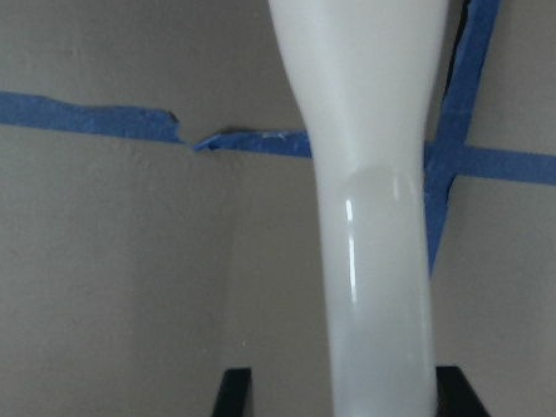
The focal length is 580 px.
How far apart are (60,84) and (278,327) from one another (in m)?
0.106

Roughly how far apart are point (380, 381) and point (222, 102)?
90 millimetres

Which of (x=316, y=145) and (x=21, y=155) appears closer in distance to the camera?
(x=316, y=145)

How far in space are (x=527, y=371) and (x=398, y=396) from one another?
0.332 feet

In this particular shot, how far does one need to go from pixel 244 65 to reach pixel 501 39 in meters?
0.074

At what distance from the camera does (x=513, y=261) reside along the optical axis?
0.196m

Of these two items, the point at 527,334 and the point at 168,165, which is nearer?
the point at 168,165

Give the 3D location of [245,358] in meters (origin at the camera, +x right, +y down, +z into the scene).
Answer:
(-0.012, 0.054, 0.211)

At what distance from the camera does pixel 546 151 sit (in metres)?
0.180

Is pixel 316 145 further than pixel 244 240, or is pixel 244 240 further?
pixel 244 240

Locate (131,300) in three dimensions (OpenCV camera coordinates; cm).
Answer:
(-5.0, 3.1, 20.0)

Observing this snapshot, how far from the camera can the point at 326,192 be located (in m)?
0.145

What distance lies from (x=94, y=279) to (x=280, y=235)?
63 mm

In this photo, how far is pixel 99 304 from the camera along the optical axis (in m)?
0.200

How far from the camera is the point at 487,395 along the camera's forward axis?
0.721 feet

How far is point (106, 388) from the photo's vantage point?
0.214m

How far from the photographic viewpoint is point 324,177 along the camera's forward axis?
0.144 m

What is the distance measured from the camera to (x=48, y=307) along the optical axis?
0.200m

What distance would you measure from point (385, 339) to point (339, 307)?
14 mm

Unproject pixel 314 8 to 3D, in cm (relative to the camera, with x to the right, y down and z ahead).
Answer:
(0.8, -4.7, 13.4)

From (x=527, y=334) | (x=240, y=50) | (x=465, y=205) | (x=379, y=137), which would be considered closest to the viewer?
(x=379, y=137)

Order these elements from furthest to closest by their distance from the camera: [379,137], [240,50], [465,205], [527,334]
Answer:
[527,334] → [465,205] → [240,50] → [379,137]

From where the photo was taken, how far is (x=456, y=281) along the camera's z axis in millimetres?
199
